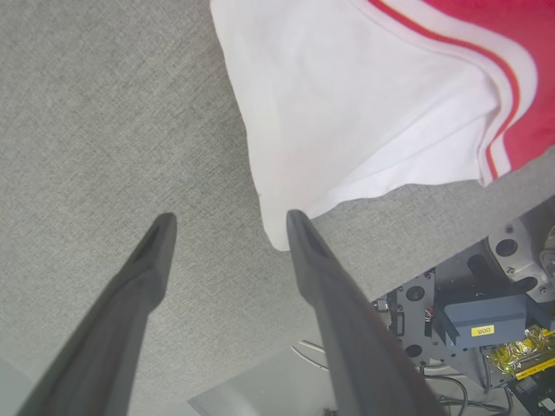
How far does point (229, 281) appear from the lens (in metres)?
0.184

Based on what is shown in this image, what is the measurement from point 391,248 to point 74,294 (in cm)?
21.9

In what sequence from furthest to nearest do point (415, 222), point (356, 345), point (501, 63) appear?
point (415, 222)
point (501, 63)
point (356, 345)

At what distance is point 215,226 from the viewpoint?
0.548 ft

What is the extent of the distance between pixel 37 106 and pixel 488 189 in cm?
25.6

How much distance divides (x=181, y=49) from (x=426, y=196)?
152mm

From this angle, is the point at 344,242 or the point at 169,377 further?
the point at 169,377

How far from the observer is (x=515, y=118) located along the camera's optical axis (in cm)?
14.0

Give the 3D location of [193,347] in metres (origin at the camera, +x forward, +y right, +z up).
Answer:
(0.210, -0.065, -0.107)

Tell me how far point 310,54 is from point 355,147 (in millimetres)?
48

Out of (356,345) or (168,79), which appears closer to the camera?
(356,345)

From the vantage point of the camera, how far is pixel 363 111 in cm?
13.5

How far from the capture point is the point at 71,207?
0.161 meters

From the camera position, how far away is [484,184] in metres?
0.162

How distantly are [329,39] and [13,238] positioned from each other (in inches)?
9.10

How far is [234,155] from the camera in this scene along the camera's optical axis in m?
0.149

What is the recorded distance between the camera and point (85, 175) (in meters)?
0.153

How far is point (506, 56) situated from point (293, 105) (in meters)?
0.092

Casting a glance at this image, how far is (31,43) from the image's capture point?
4.99 inches

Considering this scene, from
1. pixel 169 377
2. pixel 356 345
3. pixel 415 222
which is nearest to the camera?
pixel 356 345

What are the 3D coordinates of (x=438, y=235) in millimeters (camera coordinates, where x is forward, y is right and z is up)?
(180, 95, -16)

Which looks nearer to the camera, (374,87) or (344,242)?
(374,87)

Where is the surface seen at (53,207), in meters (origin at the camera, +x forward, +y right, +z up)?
(0.161, -0.142, 0.000)
